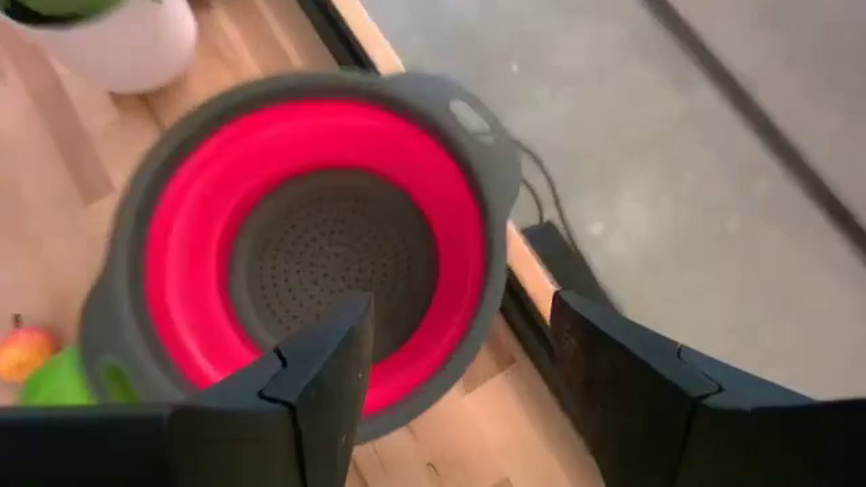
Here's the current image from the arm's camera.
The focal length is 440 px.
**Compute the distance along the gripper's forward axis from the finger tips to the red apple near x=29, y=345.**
12.2 centimetres

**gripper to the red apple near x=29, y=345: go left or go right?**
Left

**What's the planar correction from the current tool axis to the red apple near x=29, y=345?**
Left: 24.7 centimetres, down: 9.2 centimetres

